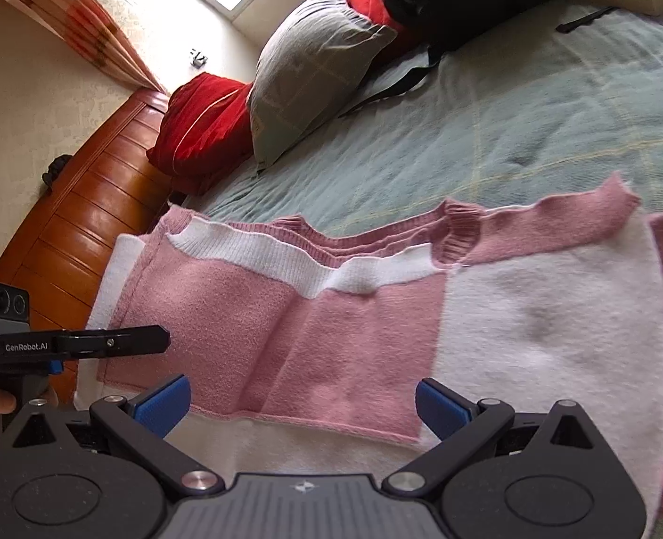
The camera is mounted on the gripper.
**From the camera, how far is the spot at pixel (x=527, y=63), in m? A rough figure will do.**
0.33 m

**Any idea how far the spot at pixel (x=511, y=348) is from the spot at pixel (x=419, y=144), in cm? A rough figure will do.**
30 cm

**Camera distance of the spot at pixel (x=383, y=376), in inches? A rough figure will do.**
9 in

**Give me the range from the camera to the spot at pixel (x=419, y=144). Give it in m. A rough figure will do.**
0.40 m

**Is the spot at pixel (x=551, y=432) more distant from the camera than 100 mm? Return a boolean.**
false

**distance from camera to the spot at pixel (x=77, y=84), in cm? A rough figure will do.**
124 cm

